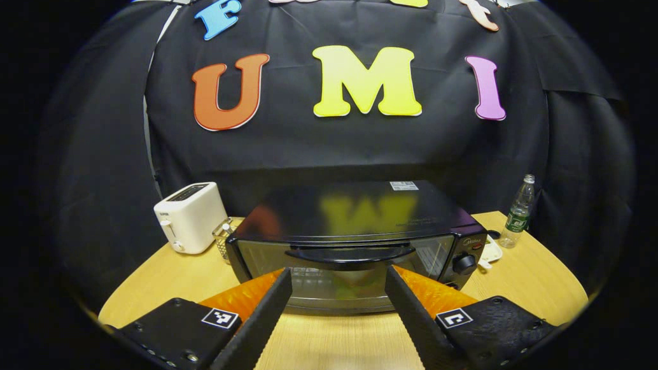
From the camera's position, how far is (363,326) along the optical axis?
0.793 feet

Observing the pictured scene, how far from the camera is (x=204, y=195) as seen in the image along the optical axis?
471mm

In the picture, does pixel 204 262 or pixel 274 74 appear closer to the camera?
pixel 204 262

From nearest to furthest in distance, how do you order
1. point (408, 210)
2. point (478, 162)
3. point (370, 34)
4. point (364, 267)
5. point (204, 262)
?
point (364, 267) → point (408, 210) → point (204, 262) → point (370, 34) → point (478, 162)

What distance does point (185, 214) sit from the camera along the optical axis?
15.03 inches

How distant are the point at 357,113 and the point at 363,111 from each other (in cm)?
2.0

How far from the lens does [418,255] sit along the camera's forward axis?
0.20m

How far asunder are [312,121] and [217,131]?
1.029 ft

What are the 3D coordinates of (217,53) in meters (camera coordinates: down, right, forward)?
(-0.532, -0.412, 0.493)

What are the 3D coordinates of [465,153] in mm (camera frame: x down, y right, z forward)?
(-122, 452, 558)

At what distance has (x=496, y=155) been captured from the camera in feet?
1.80

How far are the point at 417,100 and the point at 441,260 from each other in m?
0.55

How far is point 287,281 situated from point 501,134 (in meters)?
0.82

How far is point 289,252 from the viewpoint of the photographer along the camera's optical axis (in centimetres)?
20.0

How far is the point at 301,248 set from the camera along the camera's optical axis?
199 millimetres

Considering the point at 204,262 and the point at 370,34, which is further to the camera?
the point at 370,34

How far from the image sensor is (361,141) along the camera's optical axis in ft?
1.88

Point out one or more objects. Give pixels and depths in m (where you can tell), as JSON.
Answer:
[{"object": "water bottle", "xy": [518, 211]}, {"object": "white toaster", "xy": [191, 217], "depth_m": 0.403}, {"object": "black electric oven", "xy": [350, 211], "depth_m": 0.267}, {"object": "wooden table", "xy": [529, 276]}, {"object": "door handle", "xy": [350, 258], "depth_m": 0.182}, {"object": "glass", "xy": [350, 284]}]
